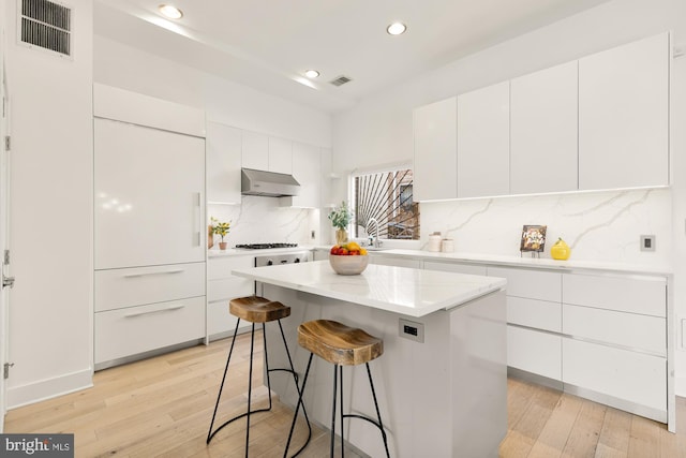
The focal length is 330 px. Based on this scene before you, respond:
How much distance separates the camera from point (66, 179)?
2.38 meters

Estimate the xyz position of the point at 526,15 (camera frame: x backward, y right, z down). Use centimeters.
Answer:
(-276, 153, -177)

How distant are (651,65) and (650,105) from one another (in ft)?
0.86

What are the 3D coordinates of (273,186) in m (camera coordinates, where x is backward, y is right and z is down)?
(-3.96, -0.82, -0.51)

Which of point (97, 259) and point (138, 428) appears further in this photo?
point (97, 259)

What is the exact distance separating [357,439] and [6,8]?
347cm

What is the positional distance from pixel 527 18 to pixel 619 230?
1.89 m

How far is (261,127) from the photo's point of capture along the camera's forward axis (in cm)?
423

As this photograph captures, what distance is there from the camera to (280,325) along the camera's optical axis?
217 centimetres

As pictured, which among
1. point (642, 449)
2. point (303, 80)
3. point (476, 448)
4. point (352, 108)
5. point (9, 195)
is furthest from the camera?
point (352, 108)

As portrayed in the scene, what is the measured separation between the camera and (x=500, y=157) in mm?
2902

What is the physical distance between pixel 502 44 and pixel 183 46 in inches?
120

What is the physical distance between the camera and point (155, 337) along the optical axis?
299cm

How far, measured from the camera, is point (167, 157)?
10.0 ft

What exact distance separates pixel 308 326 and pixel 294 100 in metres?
3.66

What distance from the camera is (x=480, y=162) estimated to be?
3.03 metres

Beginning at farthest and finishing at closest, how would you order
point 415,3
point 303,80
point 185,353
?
point 303,80, point 185,353, point 415,3

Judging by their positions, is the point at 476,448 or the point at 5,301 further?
the point at 5,301

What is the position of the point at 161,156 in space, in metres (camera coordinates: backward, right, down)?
(-3.01, -1.65, -0.66)

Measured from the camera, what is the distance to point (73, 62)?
95.3 inches

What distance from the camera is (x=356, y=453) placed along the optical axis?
177cm

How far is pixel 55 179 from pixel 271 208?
2.40 m

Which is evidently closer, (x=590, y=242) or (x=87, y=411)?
(x=87, y=411)
